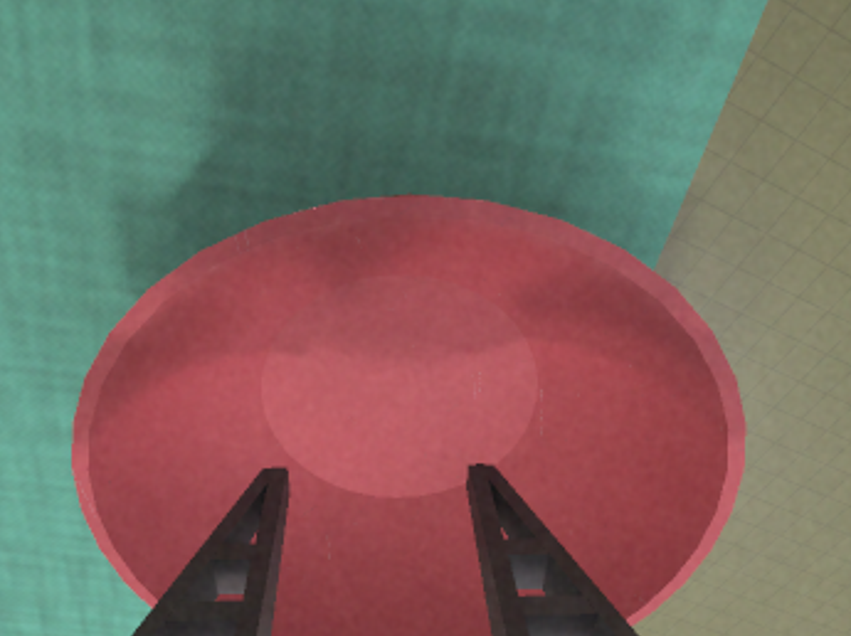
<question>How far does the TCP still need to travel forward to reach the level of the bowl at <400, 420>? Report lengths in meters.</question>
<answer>0.03 m.</answer>
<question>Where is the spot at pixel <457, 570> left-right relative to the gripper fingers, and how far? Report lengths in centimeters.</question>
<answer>2 cm to the right.</answer>
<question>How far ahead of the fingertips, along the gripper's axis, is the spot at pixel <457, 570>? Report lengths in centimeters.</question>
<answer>2 cm.</answer>
